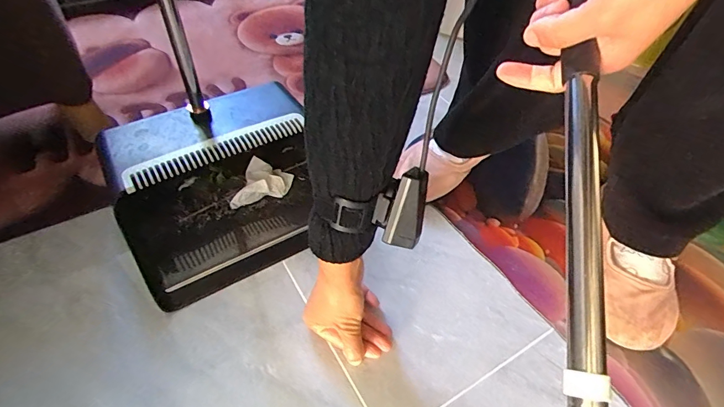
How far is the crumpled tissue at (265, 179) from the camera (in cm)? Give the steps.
Edge pixels: (258, 157), (232, 209)
True size: about 7.8 cm
Size in the image = sqrt((258 - 232)^2 + (209 - 157)^2) = 58 px
Focal length: about 410 px
Depth = focal length * true size / size in the image = 410 * 7.8 / 58 = 55.1 cm
